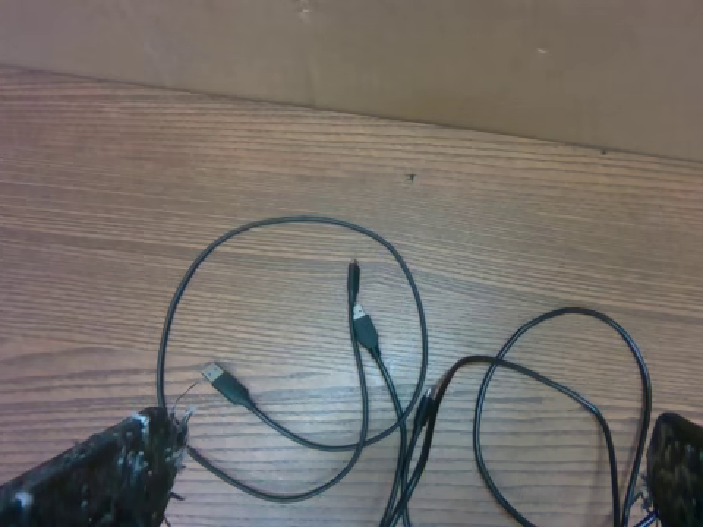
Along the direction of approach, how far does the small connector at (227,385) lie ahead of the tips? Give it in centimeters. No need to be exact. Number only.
23

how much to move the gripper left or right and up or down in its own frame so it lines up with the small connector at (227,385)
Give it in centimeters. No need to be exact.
left by 16, then down by 18

